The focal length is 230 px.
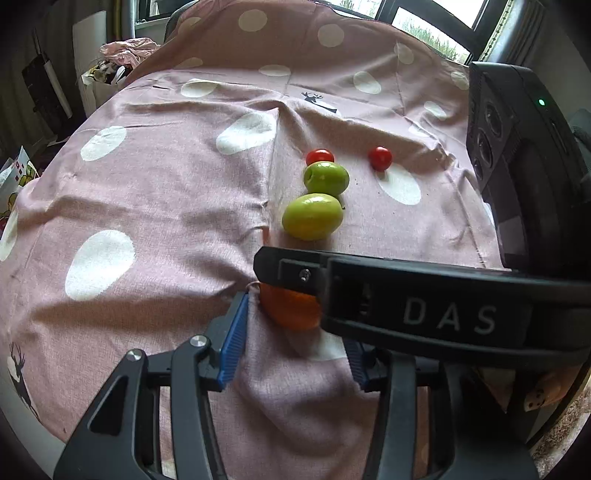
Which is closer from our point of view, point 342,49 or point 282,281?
point 282,281

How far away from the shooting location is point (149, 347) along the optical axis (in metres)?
0.11

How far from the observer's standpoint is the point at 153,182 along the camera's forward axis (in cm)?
17.2

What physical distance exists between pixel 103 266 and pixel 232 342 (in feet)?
0.42

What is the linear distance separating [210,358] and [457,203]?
294mm

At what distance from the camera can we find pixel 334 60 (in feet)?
1.25

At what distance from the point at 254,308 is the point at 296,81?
417 mm

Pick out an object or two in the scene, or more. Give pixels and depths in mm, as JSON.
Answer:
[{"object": "orange", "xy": [291, 309], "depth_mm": 111}]

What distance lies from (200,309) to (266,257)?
0.05 m

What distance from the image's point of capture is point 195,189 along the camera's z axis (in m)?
0.18

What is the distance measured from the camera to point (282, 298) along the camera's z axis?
0.361 ft

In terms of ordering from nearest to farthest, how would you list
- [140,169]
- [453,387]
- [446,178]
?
[453,387]
[140,169]
[446,178]

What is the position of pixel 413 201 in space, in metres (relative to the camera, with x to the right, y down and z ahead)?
(0.136, -0.047, 0.236)

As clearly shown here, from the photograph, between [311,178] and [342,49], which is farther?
[342,49]

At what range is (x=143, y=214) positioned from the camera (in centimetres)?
15.4

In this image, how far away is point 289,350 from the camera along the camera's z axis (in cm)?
12.0

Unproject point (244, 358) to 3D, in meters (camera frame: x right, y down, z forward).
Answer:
(-0.025, 0.056, 0.096)

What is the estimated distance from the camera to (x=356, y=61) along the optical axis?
0.38 meters
